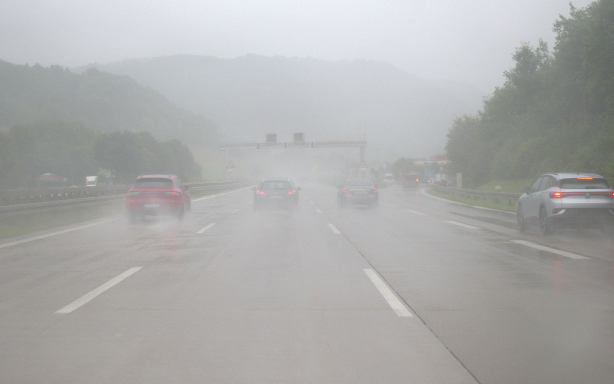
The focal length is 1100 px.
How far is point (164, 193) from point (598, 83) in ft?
119

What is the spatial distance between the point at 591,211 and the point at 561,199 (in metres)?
0.84

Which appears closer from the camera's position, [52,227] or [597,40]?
[52,227]

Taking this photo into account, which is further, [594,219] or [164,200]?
[164,200]

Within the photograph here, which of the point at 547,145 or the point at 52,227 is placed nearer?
the point at 52,227

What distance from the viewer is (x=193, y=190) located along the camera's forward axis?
3798 centimetres

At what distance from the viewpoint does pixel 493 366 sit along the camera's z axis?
8828mm

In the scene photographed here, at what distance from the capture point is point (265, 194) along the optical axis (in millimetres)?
41516

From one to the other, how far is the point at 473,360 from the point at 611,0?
5773 cm

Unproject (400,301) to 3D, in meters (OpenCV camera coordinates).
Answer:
(1.18, 1.40, 13.56)

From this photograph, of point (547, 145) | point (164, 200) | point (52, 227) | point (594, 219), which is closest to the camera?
point (594, 219)

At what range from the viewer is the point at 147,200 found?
35.2m

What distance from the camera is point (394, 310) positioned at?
41.4 ft

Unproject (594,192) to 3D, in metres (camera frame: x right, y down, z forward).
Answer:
(6.82, 0.11, 25.81)

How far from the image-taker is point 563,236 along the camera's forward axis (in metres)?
26.0

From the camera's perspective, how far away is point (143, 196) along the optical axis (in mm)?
35251

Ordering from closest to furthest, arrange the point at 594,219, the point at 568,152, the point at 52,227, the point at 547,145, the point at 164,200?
1. the point at 594,219
2. the point at 52,227
3. the point at 164,200
4. the point at 568,152
5. the point at 547,145

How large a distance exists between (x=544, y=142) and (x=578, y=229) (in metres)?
50.3

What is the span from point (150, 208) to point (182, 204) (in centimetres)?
106

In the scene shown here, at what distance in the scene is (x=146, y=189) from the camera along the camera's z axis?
35.5 meters

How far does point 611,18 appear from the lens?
6364 centimetres

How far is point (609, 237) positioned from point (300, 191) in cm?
1731

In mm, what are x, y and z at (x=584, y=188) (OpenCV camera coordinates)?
(6670, 15, 26109)
